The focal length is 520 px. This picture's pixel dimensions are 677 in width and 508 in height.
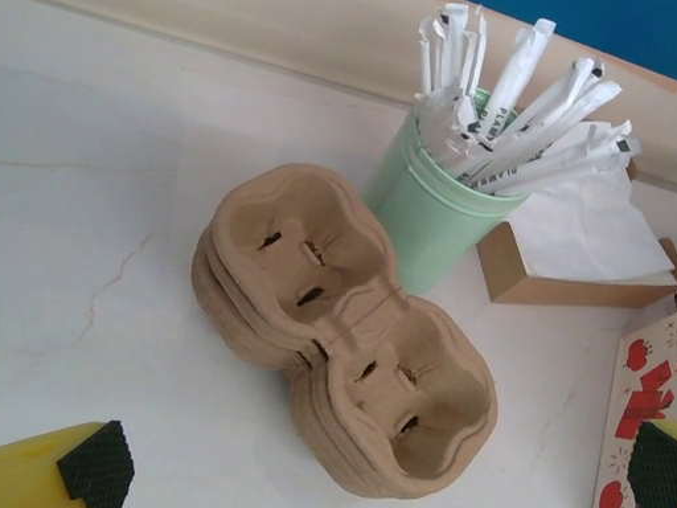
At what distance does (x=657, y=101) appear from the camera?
1.940 ft

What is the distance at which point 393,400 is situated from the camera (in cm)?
34.8

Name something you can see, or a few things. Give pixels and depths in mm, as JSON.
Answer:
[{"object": "brown pulp carriers", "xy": [341, 334], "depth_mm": 313}]

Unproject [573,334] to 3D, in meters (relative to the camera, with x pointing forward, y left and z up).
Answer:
(0.503, -0.233, -0.079)

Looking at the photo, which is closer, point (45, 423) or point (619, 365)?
point (45, 423)

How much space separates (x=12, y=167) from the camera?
40.6 centimetres

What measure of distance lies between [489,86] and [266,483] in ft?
1.534

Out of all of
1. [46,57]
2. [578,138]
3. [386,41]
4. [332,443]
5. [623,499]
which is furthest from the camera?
[386,41]

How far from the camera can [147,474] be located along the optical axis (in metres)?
0.336

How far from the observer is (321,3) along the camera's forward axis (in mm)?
505

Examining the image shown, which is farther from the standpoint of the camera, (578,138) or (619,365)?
(619,365)

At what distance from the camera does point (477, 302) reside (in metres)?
0.484

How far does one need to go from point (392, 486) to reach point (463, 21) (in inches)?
11.49

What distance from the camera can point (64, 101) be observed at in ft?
1.473

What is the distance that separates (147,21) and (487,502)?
1.770ft

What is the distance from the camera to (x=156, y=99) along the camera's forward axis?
1.572ft

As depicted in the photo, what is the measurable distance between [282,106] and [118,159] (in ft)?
0.550

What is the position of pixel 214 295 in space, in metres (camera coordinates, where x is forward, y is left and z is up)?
(0.326, 0.076, -0.026)
